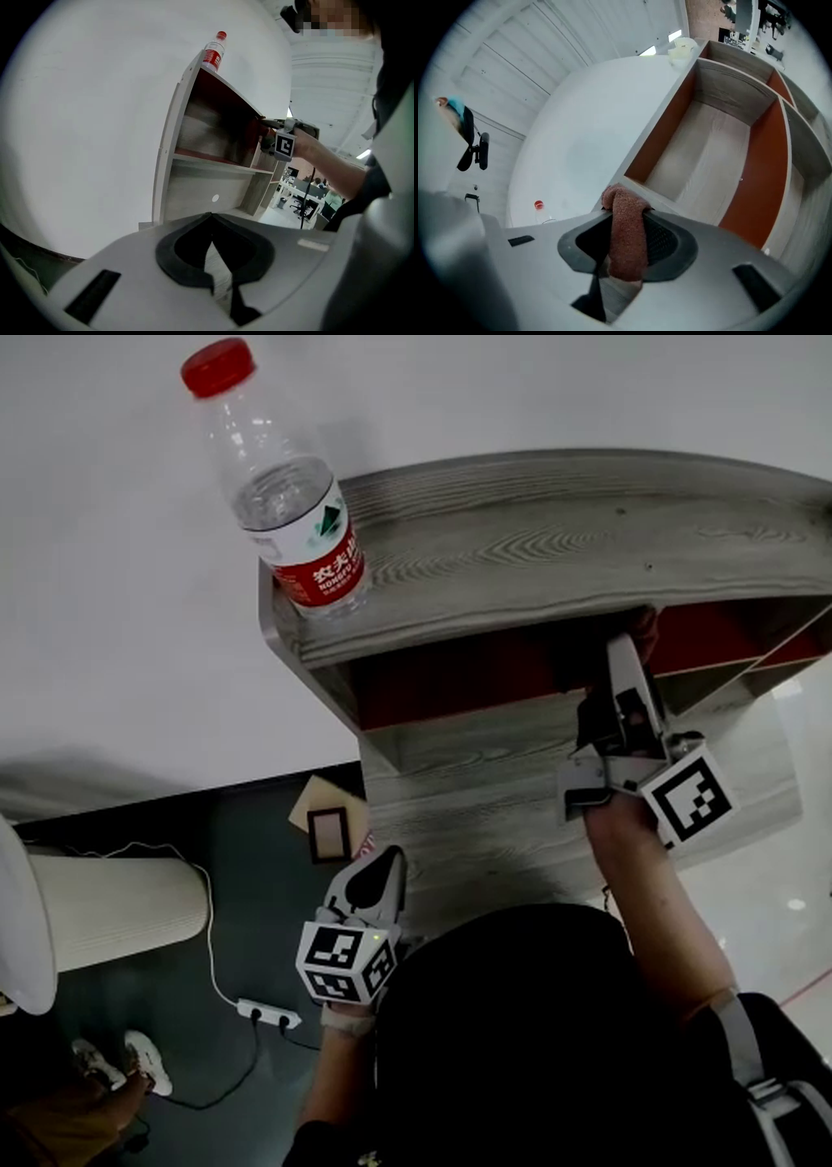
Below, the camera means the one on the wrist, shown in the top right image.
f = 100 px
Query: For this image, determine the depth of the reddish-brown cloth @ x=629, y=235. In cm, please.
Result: The reddish-brown cloth @ x=629, y=235 lies at roughly 7.5 centimeters from the camera.
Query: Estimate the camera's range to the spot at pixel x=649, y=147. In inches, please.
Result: Measured from the camera, the spot at pixel x=649, y=147 is 5.6 inches away.
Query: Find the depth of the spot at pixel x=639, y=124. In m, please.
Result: Seen from the camera, the spot at pixel x=639, y=124 lies at a depth of 0.285 meters.
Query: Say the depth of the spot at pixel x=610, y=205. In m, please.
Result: From the viewpoint of this photo, the spot at pixel x=610, y=205 is 0.097 meters away.
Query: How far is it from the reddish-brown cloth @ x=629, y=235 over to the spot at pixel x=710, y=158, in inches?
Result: The reddish-brown cloth @ x=629, y=235 and the spot at pixel x=710, y=158 are 9.8 inches apart.
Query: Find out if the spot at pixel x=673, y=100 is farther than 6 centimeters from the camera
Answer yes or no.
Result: Yes
